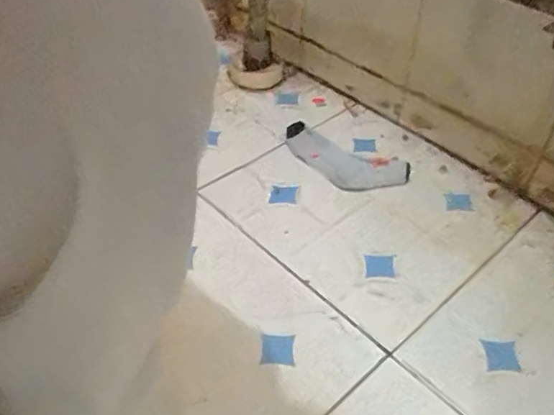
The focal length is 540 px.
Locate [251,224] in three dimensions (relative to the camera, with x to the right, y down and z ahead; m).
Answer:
(-0.029, 0.019, 0.616)

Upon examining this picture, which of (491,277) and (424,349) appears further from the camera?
(491,277)

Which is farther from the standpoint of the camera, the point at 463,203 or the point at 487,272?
the point at 463,203

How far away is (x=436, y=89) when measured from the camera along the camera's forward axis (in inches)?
27.19

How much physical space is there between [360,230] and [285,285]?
11.4cm

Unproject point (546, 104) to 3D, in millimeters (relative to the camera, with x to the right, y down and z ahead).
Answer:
(308, -118, 608)

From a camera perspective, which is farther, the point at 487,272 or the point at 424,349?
the point at 487,272

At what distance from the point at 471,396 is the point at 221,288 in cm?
25.4

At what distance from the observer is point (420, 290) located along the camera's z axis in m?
0.547

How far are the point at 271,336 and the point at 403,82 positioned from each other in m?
0.404

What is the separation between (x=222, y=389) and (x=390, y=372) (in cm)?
15.0

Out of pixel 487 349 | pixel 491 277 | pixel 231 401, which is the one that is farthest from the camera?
pixel 491 277

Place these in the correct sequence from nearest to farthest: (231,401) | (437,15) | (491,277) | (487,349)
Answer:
(231,401) → (487,349) → (491,277) → (437,15)

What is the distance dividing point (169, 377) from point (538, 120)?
50.1cm

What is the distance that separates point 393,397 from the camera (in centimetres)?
46.3

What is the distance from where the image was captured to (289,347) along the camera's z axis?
49.6cm

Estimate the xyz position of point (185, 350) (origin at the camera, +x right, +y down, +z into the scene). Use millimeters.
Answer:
(-81, 127, 482)

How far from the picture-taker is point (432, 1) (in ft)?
2.130

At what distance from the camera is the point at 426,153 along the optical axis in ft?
2.362

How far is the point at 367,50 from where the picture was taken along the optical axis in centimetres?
75.1

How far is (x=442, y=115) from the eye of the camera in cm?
69.5

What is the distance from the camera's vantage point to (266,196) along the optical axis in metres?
0.655

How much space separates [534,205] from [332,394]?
0.350 m
